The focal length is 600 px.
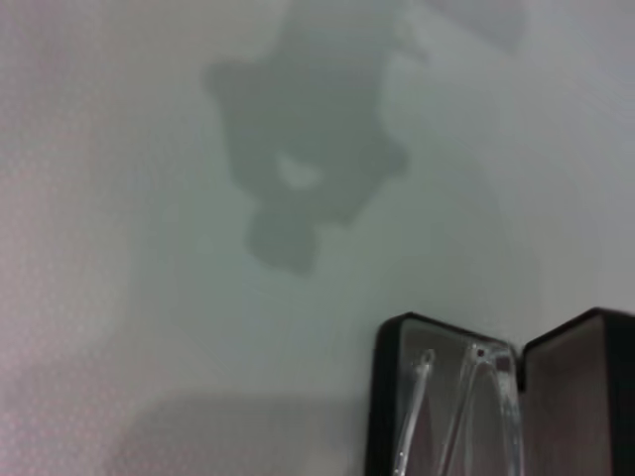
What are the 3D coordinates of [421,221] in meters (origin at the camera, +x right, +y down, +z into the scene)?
(0.044, -0.008, 0.270)

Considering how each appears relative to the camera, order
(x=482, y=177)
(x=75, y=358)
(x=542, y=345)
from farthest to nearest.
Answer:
(x=482, y=177) → (x=542, y=345) → (x=75, y=358)

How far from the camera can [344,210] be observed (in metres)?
0.25

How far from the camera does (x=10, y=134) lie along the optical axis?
19.0 centimetres

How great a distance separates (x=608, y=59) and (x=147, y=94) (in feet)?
1.11

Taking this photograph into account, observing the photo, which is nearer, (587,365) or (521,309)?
(587,365)

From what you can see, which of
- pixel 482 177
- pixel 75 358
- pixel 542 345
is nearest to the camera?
pixel 75 358

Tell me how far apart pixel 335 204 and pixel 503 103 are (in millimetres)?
146

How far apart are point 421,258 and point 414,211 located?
0.073 feet

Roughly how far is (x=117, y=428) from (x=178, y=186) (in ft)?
0.27

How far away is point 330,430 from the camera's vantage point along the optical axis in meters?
0.21

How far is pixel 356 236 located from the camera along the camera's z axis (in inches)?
9.79

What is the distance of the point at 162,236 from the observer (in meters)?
0.20

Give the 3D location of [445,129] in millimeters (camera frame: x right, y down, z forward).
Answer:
(61, -55, 302)

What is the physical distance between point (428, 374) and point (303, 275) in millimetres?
59

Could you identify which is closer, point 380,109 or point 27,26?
point 27,26

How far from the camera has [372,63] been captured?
289mm

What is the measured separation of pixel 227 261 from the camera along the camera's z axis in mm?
215

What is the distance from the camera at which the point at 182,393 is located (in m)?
0.19

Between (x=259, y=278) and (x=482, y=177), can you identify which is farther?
(x=482, y=177)

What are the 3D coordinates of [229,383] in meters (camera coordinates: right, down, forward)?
(-0.031, 0.048, 0.200)

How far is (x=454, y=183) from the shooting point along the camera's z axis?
0.956 feet

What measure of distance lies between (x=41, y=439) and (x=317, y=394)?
0.09 m
